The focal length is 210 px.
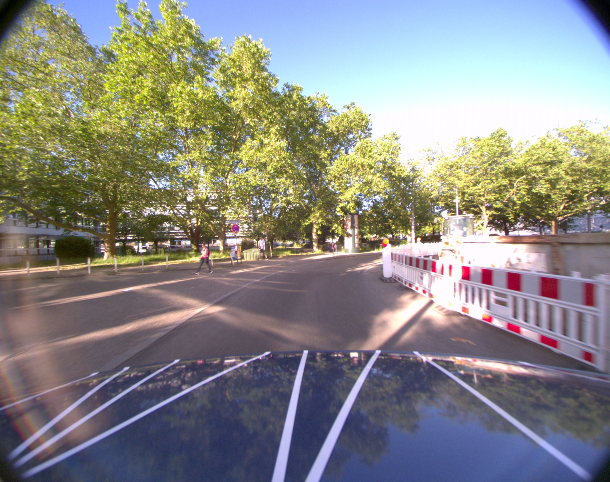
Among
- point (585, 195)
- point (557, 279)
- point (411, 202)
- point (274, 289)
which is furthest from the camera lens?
point (585, 195)

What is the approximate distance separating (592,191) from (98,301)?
48.7 metres

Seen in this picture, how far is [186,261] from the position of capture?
1816 cm

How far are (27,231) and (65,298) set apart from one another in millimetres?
34025

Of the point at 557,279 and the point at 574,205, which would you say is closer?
the point at 557,279

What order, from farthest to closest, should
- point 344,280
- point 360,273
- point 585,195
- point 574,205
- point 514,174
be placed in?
point 574,205, point 585,195, point 514,174, point 360,273, point 344,280

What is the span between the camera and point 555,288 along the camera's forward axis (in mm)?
3160

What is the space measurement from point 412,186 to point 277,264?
16024 mm

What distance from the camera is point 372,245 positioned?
3210 centimetres

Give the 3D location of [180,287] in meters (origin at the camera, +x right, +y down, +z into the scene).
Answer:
(-4.82, 1.69, 8.23)

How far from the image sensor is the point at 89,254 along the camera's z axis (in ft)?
98.1

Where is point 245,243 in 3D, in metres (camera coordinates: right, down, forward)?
(-15.92, 0.00, 56.47)

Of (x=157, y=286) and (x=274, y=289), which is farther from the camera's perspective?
(x=157, y=286)

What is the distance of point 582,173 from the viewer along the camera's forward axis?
26350mm

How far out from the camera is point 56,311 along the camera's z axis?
5706 mm

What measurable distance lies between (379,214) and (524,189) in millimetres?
18015

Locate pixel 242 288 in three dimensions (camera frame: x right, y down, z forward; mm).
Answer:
(-2267, 1614, 7652)

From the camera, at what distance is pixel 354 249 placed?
22.1 meters

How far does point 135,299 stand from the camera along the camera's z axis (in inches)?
263

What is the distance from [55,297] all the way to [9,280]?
7.84 m

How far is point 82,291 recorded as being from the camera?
26.3 feet

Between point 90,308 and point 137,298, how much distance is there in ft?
3.59

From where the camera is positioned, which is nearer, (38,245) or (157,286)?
(157,286)
